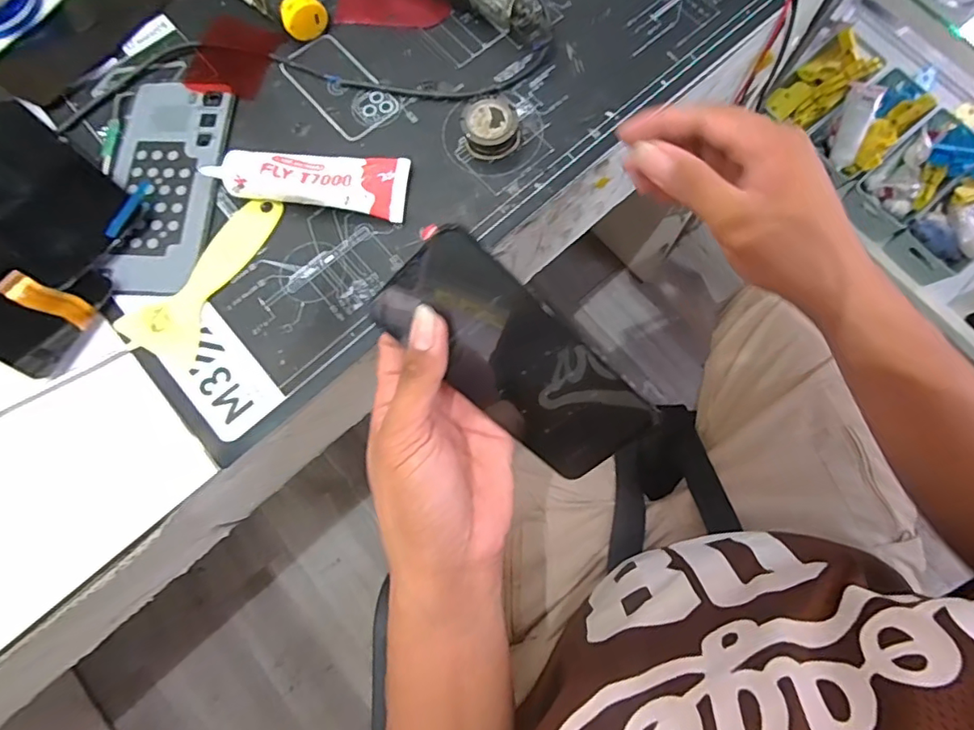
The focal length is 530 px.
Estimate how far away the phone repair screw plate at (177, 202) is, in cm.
35.8
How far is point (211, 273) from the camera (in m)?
0.340
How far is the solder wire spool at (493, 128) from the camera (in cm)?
36.7
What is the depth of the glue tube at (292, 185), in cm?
35.2
